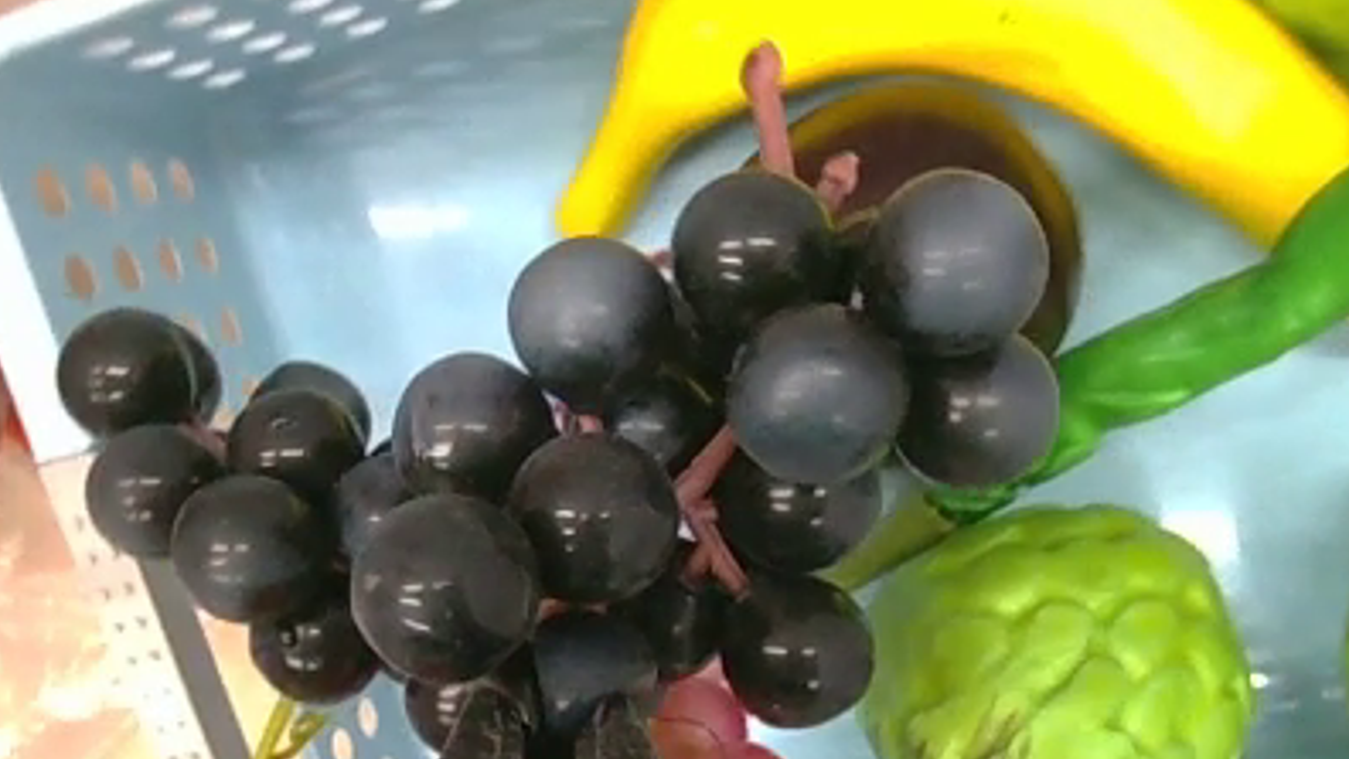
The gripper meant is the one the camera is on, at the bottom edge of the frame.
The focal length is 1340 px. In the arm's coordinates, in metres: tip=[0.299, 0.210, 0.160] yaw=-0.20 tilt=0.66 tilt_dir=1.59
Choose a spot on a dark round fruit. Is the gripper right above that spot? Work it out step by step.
Dark round fruit: pixel (795, 631)
Where the gripper would land: (670, 490)
Offset right in the picture ~ 0.026 m
Offset up in the picture ~ 0.005 m (as if seen from straight overhead; perspective puts the point's pixel below the landing spot)
Picture right, in the arm's axes = (cos(yaw), sin(yaw)) = (cos(-0.20), sin(-0.20)) = (0.980, -0.199)
Picture up, in the arm's axes = (-sin(yaw), cos(yaw)) = (0.199, 0.980)
Move = offset right * picture right + offset up * picture up = 0.026 * (0.980, -0.199) + 0.005 * (0.199, 0.980) = (0.026, 0.000) m
New position = tip + move = (0.299, 0.210) + (0.026, 0.000) = (0.325, 0.210) m
Distance to move = sqrt(0.026**2 + 0.000**2) = 0.026 m
Lined up (within 0.02 m)? 0.026 >= 0.02, so no
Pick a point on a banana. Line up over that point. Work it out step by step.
Banana: pixel (1044, 1)
Where the gripper would land: (670, 490)
Offset right in the picture ~ 0.064 m
Offset up in the picture ~ 0.090 m
Picture right, in the arm's axes = (cos(yaw), sin(yaw)) = (cos(-0.20), sin(-0.20)) = (0.980, -0.199)
Picture up, in the arm's axes = (-sin(yaw), cos(yaw)) = (0.199, 0.980)
Move = offset right * picture right + offset up * picture up = 0.064 * (0.980, -0.199) + 0.090 * (0.199, 0.980) = (0.081, 0.075) m
New position = tip + move = (0.299, 0.210) + (0.081, 0.075) = (0.380, 0.285) m
Distance to move = sqrt(0.081**2 + 0.075**2) = 0.110 m
Lined up before the move (within 0.02 m)? 0.110 >= 0.02, so no
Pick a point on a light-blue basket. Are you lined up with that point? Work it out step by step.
Light-blue basket: pixel (294, 131)
Where the gripper would land: (670, 490)
Offset right in the picture ~ -0.077 m
Offset up in the picture ~ 0.074 m
Picture right, in the arm's axes = (cos(yaw), sin(yaw)) = (cos(-0.20), sin(-0.20)) = (0.980, -0.199)
Picture up, in the arm's axes = (-sin(yaw), cos(yaw)) = (0.199, 0.980)
Move = offset right * picture right + offset up * picture up = -0.077 * (0.980, -0.199) + 0.074 * (0.199, 0.980) = (-0.061, 0.088) m
New position = tip + move = (0.299, 0.210) + (-0.061, 0.088) = (0.238, 0.298) m
Distance to move = sqrt((-0.061)**2 + 0.088**2) = 0.107 m
Lined up (within 0.02 m)? 0.107 >= 0.02, so no
